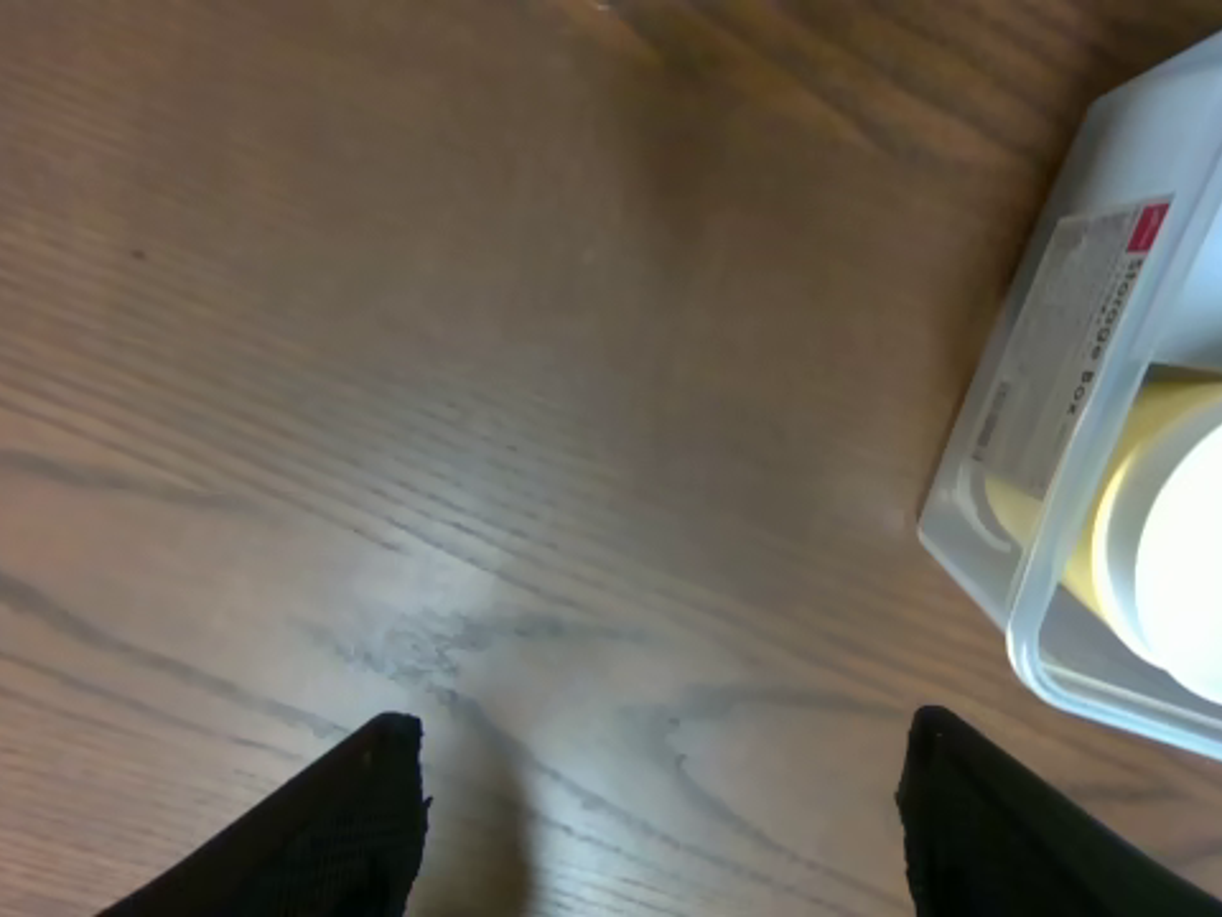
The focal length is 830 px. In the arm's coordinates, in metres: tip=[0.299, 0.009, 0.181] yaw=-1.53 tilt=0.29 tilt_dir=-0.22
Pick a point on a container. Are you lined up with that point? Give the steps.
Container: at (1144, 217)
Where the gripper would land: (601, 458)
Error right in the picture ≈ 0.134 m
Error up in the picture ≈ 0.074 m
Picture right, in the arm's axes = (cos(yaw), sin(yaw)) = (cos(-1.53), sin(-1.53)) = (0.041, -0.999)
Picture up, in the arm's axes = (-sin(yaw), cos(yaw)) = (0.999, 0.041)
Move = error right × picture right + error up × picture up = 0.134 × (0.041, -0.999) + 0.074 × (0.999, 0.041) = (0.079, -0.131) m
New position = tip + move = (0.299, 0.009) + (0.079, -0.131) = (0.378, -0.122) m
Length of the move = √(0.079² + (-0.131)²) = 0.153 m
Lined up (within 0.02 m)? 0.153 ≥ 0.02, so no
